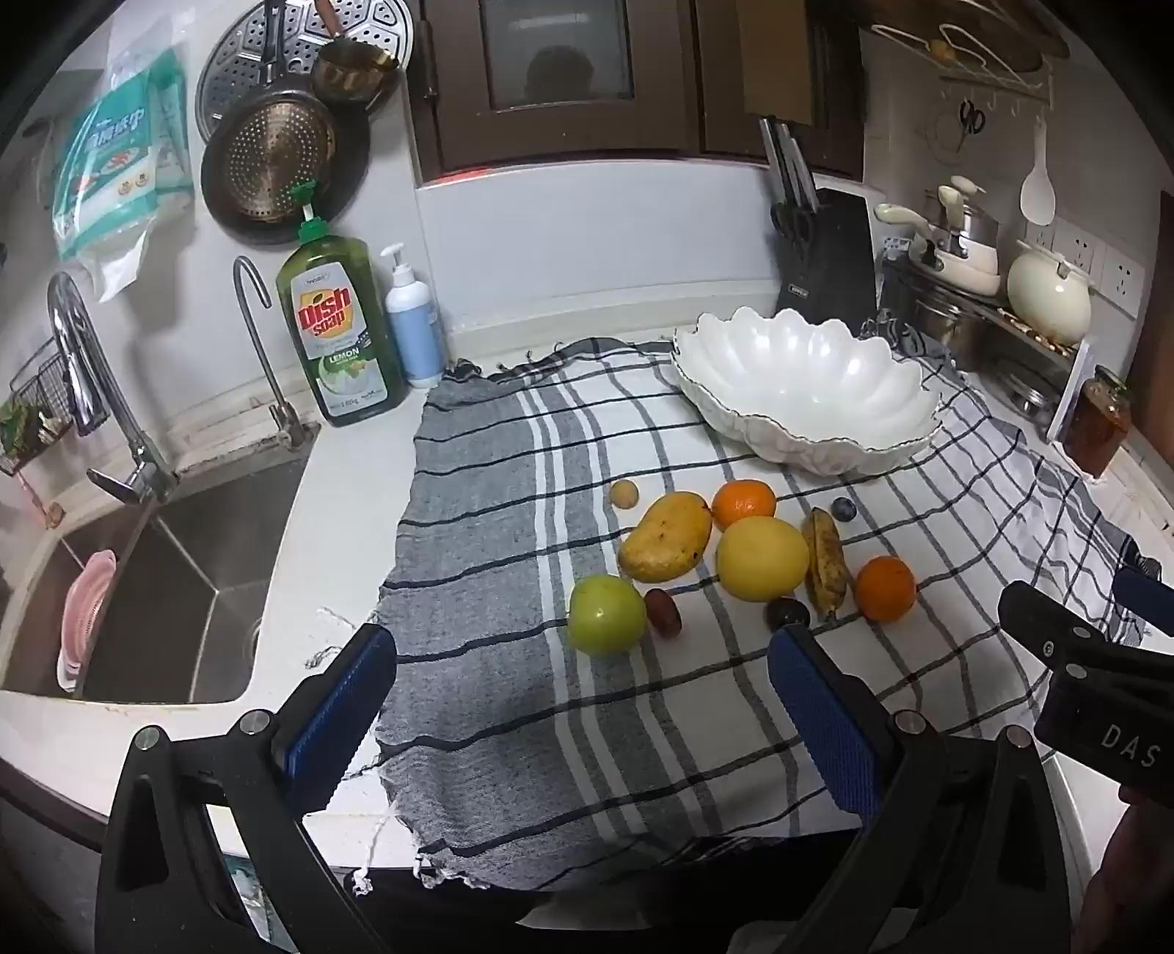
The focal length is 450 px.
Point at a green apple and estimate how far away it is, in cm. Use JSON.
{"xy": [605, 621], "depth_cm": 23.9}
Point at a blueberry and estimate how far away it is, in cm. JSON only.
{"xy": [784, 610], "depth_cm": 25.2}
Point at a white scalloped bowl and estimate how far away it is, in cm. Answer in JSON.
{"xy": [817, 398], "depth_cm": 45.3}
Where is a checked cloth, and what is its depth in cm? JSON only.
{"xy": [532, 763], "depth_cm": 21.6}
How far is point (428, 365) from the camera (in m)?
0.524
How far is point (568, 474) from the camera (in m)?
0.393
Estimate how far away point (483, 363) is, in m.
0.574
